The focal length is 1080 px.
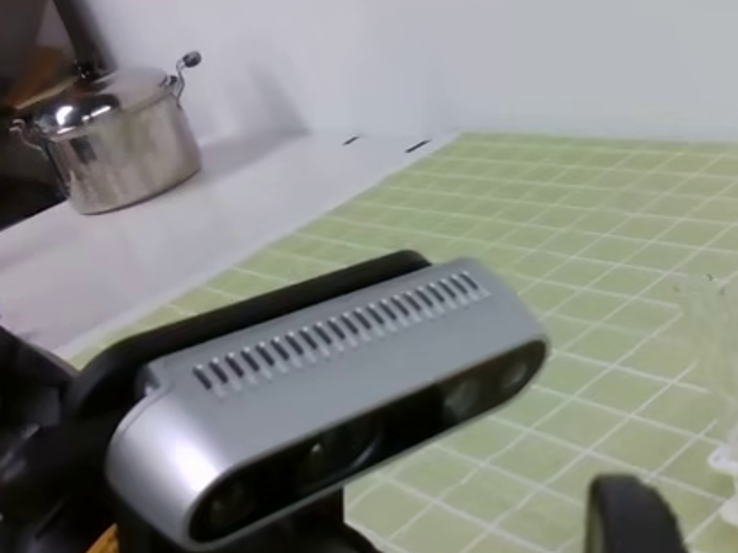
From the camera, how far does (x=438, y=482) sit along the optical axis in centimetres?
62.0

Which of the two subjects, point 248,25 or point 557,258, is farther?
point 248,25

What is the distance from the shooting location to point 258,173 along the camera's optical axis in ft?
4.658

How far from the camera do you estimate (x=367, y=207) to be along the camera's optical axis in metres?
1.119

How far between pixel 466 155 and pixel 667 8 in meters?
0.282

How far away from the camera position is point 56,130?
1.436 meters

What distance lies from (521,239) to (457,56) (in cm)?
36.0

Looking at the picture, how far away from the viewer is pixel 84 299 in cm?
117.5

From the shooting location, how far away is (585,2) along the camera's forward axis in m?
1.031

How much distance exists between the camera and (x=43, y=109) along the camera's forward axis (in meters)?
1.465

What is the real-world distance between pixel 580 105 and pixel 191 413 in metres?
0.950

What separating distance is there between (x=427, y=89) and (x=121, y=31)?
731mm

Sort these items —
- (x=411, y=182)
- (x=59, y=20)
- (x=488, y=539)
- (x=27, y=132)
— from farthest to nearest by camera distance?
1. (x=59, y=20)
2. (x=27, y=132)
3. (x=411, y=182)
4. (x=488, y=539)

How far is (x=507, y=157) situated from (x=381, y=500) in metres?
0.579

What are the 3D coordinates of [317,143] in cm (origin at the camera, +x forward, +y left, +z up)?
(147.6, 7.0, 18.1)

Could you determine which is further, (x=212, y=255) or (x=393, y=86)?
(x=393, y=86)

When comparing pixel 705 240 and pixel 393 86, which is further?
pixel 393 86

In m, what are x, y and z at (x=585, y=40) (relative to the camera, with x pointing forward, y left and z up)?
(1.052, -0.209, 0.227)

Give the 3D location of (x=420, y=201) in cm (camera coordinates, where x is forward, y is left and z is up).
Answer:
(107.8, -5.1, 7.4)

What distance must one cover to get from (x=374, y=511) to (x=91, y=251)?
80.8cm

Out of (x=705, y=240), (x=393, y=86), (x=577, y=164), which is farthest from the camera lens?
(x=393, y=86)

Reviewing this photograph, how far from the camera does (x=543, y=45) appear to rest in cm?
110.0

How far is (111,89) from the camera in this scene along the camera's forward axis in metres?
1.457
